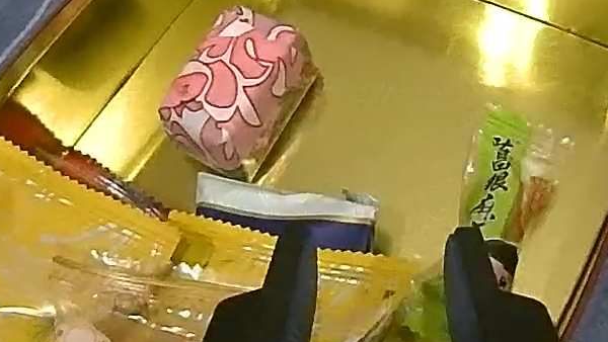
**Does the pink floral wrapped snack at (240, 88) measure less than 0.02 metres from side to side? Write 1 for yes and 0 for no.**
0

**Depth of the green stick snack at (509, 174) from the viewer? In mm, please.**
176 millimetres

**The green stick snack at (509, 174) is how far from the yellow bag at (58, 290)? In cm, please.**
12.7 centimetres

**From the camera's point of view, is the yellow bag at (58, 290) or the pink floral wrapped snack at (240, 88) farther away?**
The pink floral wrapped snack

